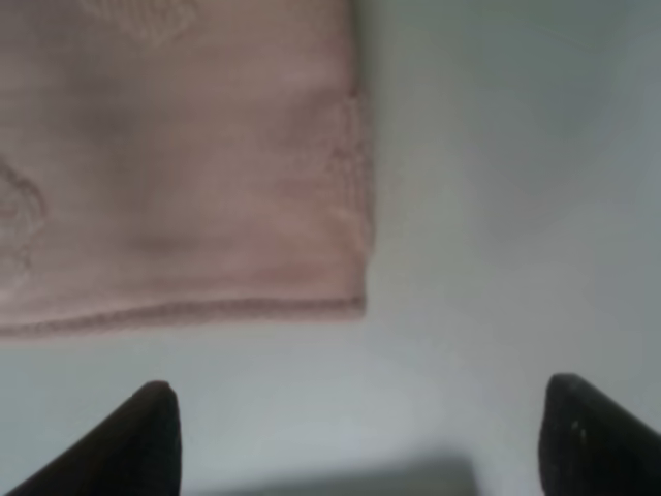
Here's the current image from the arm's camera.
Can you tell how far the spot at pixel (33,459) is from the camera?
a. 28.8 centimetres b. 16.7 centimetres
b
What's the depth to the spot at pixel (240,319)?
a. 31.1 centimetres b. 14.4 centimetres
b
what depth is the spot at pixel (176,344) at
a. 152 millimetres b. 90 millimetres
a
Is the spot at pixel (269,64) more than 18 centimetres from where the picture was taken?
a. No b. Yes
a
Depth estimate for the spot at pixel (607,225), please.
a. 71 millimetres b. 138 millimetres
b
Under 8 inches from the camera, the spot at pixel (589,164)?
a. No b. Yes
b
